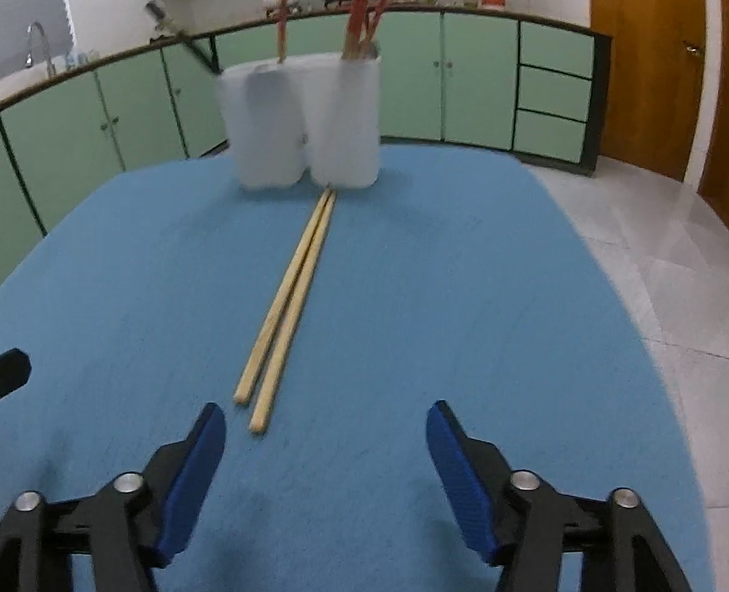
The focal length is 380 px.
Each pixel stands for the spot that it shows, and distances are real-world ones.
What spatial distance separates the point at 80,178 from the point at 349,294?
5.042 feet

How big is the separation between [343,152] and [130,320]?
0.728ft

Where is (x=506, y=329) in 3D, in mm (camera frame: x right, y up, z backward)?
(79, -18, -199)

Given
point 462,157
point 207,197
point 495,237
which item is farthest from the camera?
point 462,157

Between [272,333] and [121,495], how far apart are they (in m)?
0.14

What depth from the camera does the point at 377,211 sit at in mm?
301

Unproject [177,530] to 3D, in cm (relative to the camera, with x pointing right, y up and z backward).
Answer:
(-3.9, -5.0, -6.1)

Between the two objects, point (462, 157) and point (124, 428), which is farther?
point (462, 157)

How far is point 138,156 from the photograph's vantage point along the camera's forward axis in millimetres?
1421

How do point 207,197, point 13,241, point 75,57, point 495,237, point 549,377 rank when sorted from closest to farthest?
point 549,377 < point 495,237 < point 207,197 < point 13,241 < point 75,57

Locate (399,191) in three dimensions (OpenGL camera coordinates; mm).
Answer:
(33, 94, -330)

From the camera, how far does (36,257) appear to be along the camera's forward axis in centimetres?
29.3

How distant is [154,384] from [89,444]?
0.05 metres

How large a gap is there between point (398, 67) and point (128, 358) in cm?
186.0

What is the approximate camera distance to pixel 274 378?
171mm

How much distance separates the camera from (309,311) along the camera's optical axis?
0.21 metres

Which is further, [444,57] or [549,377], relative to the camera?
[444,57]

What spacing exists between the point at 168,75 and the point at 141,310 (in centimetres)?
187.5

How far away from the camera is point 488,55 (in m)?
1.43

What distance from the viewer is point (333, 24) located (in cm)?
151.3

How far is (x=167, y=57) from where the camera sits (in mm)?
1418

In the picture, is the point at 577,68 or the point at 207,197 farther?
the point at 577,68

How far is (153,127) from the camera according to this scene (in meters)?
1.47
